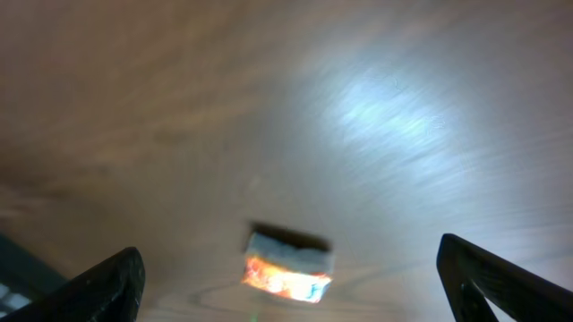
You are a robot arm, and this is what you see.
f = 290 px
Going by the picture from the wrist, should the gripper shift up or shift down to point at the crinkled packet seen at x=287, y=269?

down

What's the approach-axis offset to the crinkled packet seen at x=287, y=269 from the fingertips in m? A rough figure will do.

0.10 m

